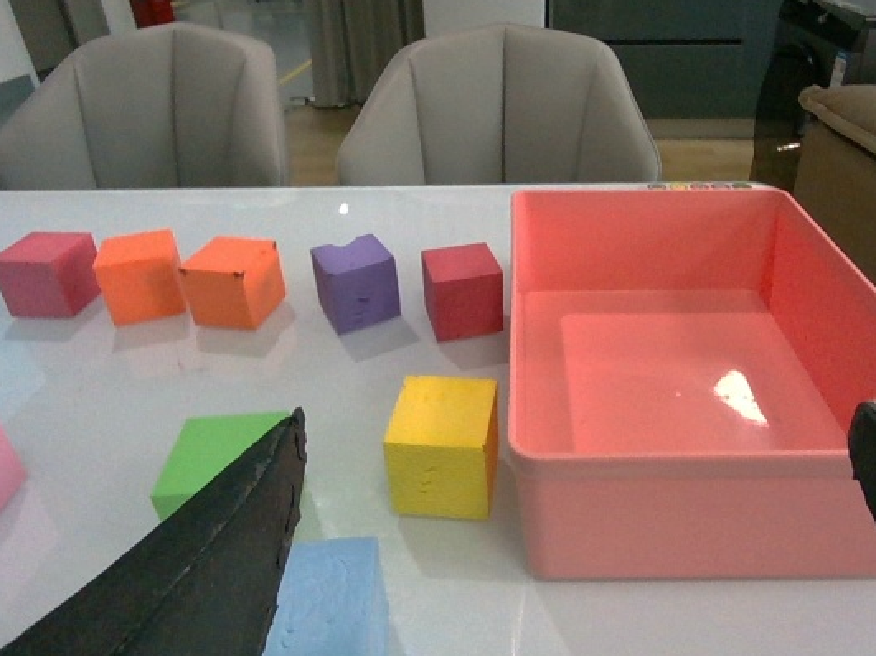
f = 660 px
**Question:** Estimate the distance from the camera to the blue block near column 334, row 612. Round it.
**Answer:** 29 cm

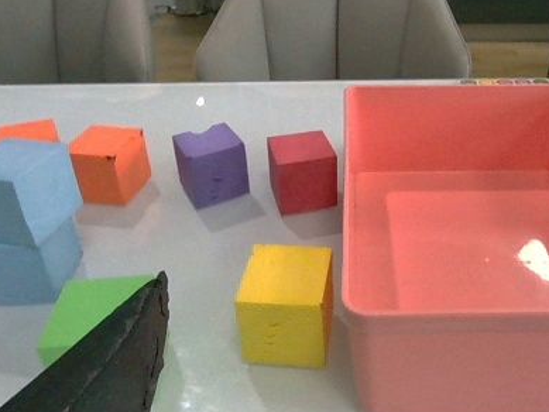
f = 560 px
**Question:** Estimate the distance from the camera to the blue block near column 16, row 192. Round it.
**Answer:** 41 cm

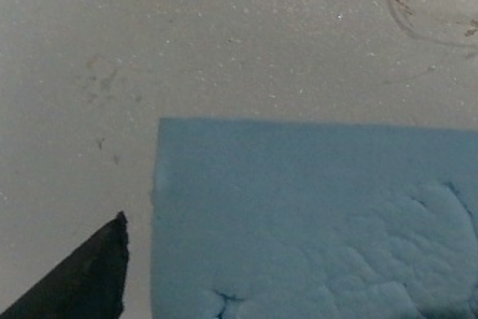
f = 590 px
**Question:** Estimate the distance from the camera to the blue block near column 365, row 282. Round it.
**Answer:** 7 cm

